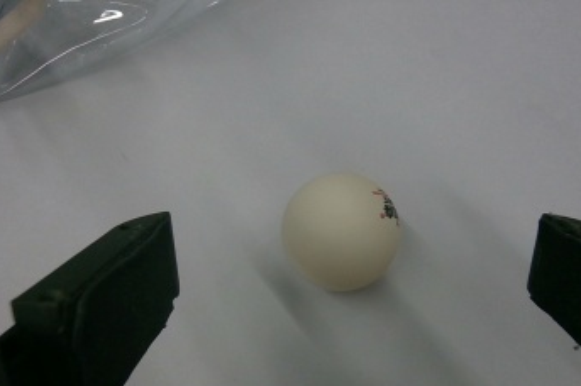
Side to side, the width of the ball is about 3.9 cm.
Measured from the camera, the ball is 10.9 cm away.
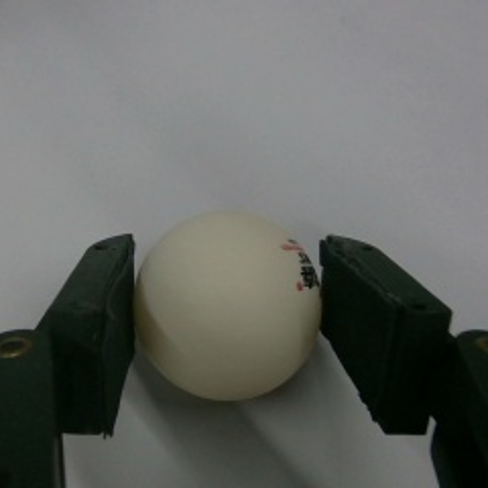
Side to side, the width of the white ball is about 3.4 cm.
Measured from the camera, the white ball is 7.6 cm away.
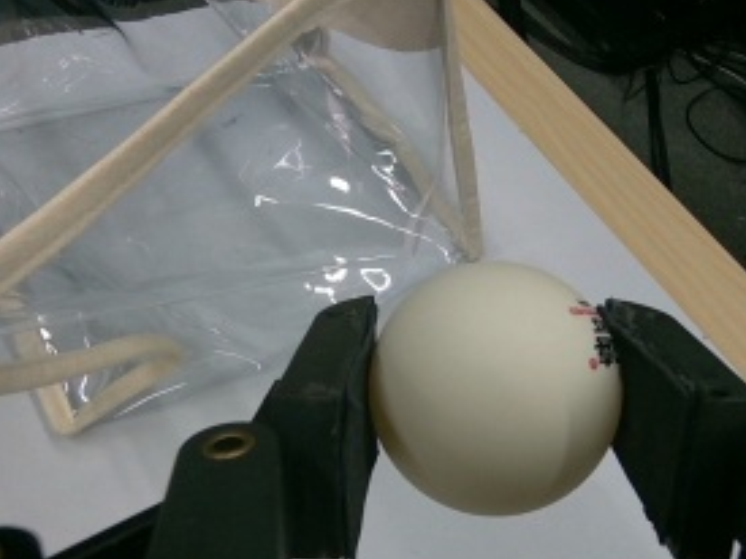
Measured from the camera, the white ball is 8.1 cm away.
